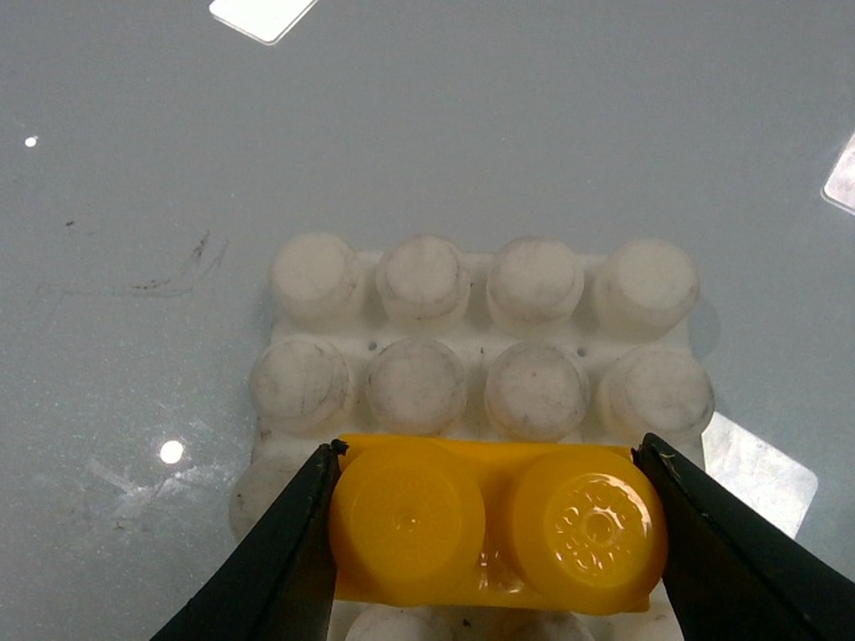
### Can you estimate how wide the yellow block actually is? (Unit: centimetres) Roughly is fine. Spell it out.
three centimetres

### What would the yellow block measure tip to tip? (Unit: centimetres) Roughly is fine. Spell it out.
five centimetres

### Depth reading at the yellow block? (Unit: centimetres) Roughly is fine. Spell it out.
eight centimetres

